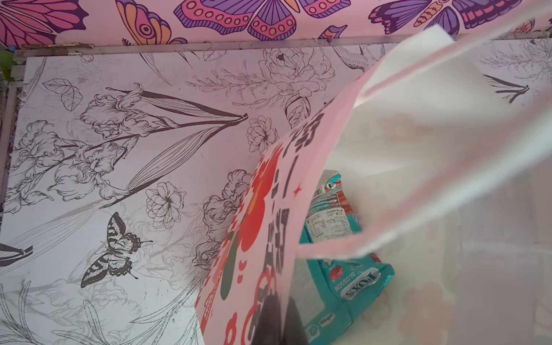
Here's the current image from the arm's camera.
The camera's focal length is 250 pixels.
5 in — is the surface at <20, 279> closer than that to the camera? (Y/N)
N
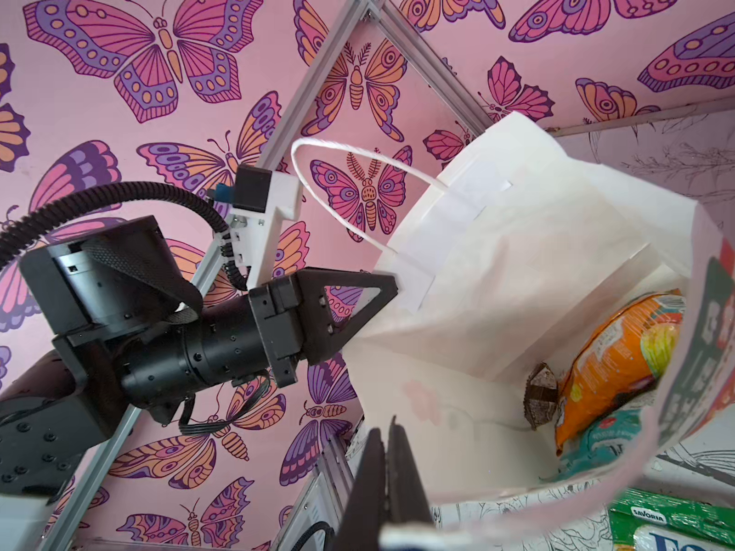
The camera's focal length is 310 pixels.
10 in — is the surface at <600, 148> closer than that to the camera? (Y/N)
N
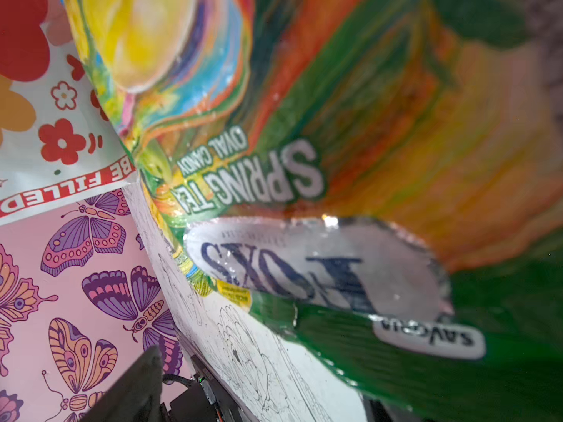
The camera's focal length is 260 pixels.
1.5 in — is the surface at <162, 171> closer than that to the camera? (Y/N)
N
